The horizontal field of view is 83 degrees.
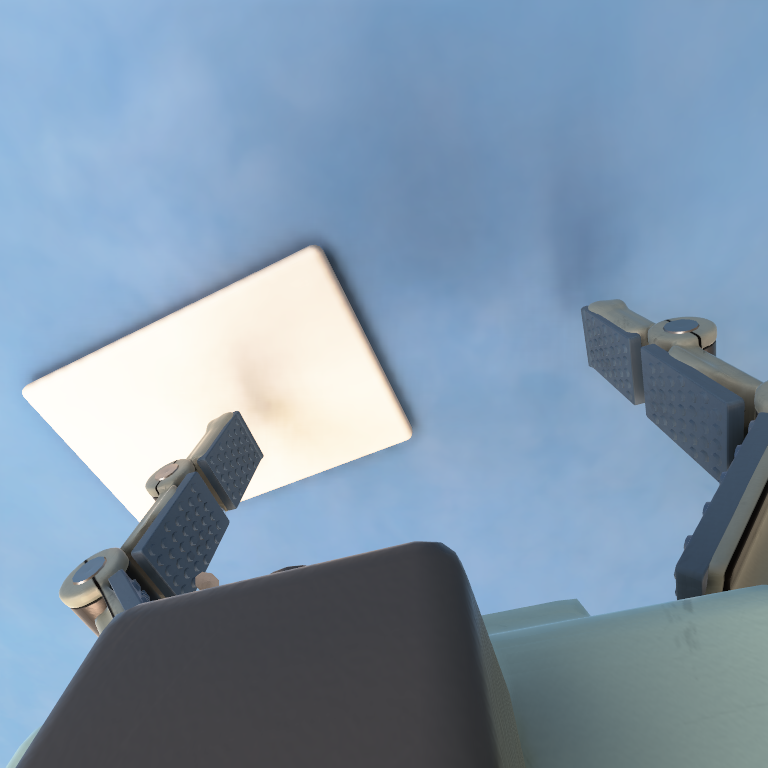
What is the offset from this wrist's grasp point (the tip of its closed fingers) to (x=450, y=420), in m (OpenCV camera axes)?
(0.024, 0.017, 0.041)

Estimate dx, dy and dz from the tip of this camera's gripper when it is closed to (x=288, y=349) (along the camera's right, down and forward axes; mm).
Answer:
(-51, -17, 15)

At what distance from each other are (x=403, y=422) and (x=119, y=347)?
0.430ft

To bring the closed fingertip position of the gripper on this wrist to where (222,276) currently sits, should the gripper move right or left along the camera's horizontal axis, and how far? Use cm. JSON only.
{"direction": "left", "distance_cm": 7.9}

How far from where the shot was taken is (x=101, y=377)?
0.639ft

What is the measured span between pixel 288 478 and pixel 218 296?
3.76 inches

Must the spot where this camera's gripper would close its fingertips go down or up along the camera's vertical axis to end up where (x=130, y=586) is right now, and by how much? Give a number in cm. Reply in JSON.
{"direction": "down", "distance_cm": 4.6}

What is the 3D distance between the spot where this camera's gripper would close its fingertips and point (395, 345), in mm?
31

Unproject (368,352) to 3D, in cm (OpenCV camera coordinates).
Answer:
(-0.7, -1.4, 18.8)

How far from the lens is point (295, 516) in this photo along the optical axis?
0.242 metres

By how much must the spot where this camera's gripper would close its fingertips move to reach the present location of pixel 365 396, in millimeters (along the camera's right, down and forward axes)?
(-18, 4, 25)

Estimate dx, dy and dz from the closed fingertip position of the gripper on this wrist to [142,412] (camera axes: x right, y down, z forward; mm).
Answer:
(-123, 12, 30)

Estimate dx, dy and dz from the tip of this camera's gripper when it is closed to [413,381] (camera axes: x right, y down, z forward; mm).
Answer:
(5, -3, 32)

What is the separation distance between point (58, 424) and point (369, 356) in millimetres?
154

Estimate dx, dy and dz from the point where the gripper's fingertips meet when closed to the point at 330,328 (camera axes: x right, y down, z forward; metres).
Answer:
(-0.032, -0.025, 0.010)

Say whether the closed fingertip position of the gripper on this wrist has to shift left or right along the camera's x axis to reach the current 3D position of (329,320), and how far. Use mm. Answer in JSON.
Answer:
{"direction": "left", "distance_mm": 32}

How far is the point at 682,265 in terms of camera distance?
17.8 cm

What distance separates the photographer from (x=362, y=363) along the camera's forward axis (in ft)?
0.621

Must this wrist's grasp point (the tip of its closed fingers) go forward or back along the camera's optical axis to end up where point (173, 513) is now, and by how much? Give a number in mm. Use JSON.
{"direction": "back", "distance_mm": 45}

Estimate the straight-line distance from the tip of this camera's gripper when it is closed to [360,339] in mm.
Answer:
31
